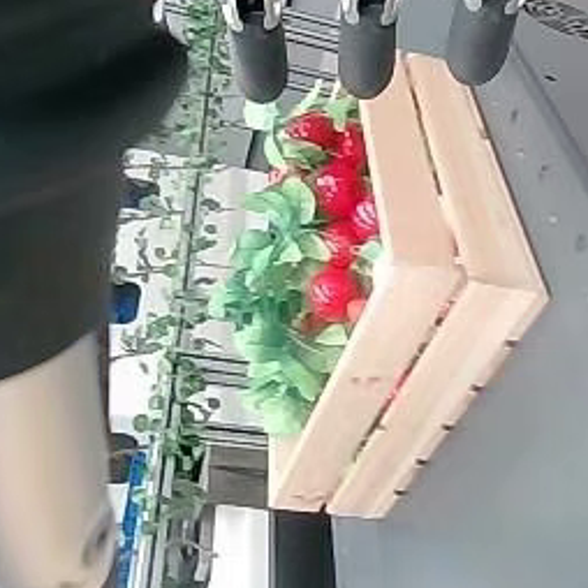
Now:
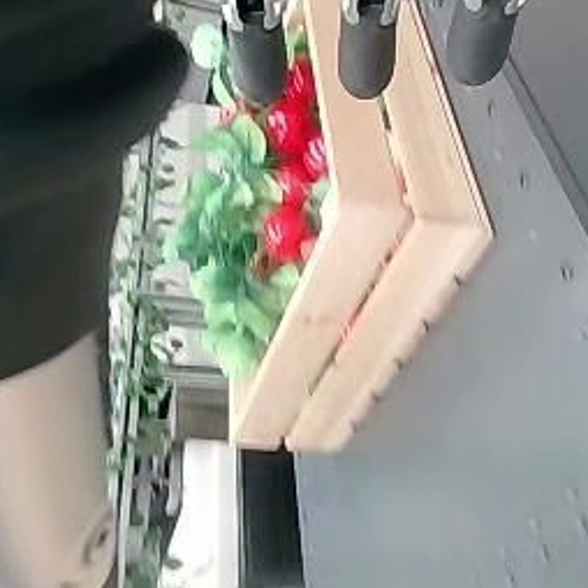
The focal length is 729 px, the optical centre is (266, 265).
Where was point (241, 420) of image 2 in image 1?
[282, 482]
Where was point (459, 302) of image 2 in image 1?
[512, 365]
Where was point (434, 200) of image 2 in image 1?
[487, 262]
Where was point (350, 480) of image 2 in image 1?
[393, 550]
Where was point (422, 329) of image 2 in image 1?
[472, 393]
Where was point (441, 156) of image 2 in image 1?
[492, 218]
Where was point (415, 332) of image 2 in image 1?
[465, 395]
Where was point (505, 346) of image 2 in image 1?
[564, 413]
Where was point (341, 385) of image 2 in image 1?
[387, 449]
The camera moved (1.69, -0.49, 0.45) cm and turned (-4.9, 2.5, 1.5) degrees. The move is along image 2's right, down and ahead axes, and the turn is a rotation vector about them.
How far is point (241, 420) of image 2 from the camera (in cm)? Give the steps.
In image 1: (282, 482)
Lens distortion: small
Corrected for the turn = (282, 482) rotated by (4.9, -2.5, -1.5) degrees = (255, 416)
Shift in x = 255 − 241 = 14 px
Pixels from centre = 255 − 266 = -11 px
Depth = (focal length × move right − pixels from centre × move ahead) / shift = (729 × 1.69 − (-11) × 0.45) / 14 = (1232.01 − (-4.95)) / 14 = 1236.96 / 14 = 88.4 cm
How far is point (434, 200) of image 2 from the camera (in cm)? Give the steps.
In image 1: (487, 262)
Lens distortion: small
Corrected for the turn = (487, 262) rotated by (4.9, -2.5, -1.5) degrees = (453, 195)
Shift in x = 453 − 434 = 19 px
Pixels from centre = 453 − 266 = 187 px
Depth = (focal length × move right − pixels from centre × move ahead) / shift = (729 × 1.69 − 187 × 0.45) / 19 = (1232.01 − 84.15) / 19 = 1147.86 / 19 = 60.4 cm
